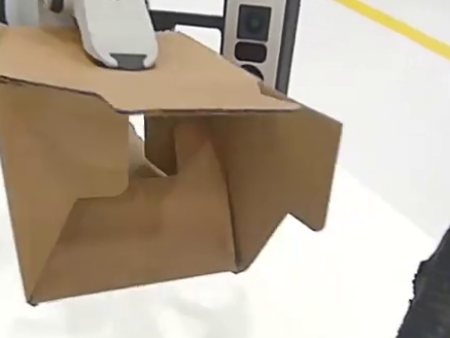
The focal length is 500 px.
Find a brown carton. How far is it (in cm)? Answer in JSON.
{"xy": [56, 98], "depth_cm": 13.7}
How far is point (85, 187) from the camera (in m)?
0.154
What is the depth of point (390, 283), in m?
0.484
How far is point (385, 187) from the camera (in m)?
1.439
